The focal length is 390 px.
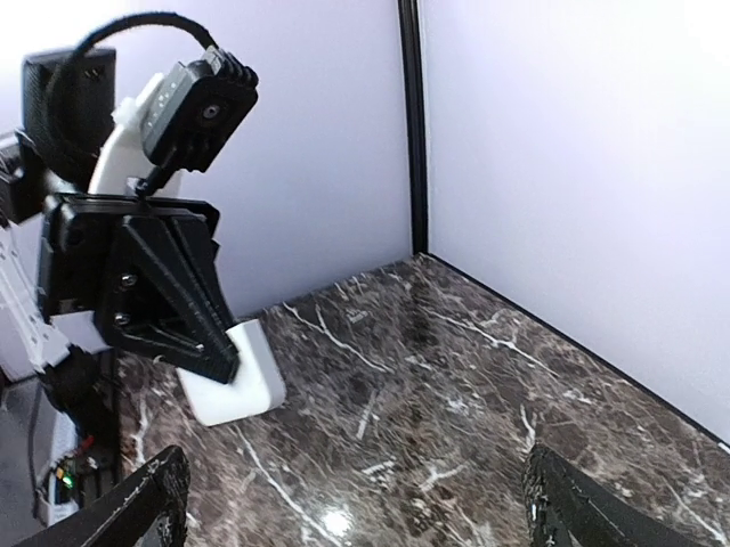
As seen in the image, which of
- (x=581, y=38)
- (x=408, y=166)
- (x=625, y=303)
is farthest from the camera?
(x=408, y=166)

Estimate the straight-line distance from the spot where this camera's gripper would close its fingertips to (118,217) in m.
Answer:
0.141

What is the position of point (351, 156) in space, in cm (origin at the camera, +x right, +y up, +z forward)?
(-0.5, 24.7, 79.5)

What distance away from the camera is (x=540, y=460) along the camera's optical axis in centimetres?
8.5

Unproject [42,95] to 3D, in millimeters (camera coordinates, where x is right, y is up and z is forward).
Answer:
(-171, 99, 151)

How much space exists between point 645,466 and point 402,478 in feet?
1.048

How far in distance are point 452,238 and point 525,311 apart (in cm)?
25.0

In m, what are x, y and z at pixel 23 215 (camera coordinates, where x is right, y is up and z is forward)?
(-0.231, 0.041, 0.203)

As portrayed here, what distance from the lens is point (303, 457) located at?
1.499ft

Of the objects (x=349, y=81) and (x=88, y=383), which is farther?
(x=349, y=81)

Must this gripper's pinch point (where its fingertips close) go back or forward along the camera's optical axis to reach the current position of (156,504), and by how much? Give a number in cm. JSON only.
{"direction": "back", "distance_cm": 1.9}

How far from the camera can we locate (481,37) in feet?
1.917

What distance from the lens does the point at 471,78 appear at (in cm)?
64.8

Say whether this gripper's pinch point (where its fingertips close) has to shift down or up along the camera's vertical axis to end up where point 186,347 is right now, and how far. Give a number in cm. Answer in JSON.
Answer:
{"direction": "up", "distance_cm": 2.0}

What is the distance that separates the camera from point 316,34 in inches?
25.29

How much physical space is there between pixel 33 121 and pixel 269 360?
7.67 inches

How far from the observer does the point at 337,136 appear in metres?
0.759

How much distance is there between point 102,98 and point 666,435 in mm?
690

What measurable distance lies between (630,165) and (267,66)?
0.616 metres

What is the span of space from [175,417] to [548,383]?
1.843 ft

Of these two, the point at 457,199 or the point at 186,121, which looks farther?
the point at 457,199

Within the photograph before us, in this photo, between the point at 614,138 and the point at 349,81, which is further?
the point at 349,81

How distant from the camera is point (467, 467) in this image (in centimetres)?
42.0

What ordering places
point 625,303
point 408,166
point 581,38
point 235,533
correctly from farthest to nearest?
point 408,166, point 625,303, point 581,38, point 235,533

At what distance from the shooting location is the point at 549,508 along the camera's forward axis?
0.078 m

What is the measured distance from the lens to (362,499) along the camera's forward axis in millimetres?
398

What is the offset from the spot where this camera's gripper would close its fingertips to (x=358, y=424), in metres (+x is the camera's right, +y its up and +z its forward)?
(0.006, -0.150, 0.406)
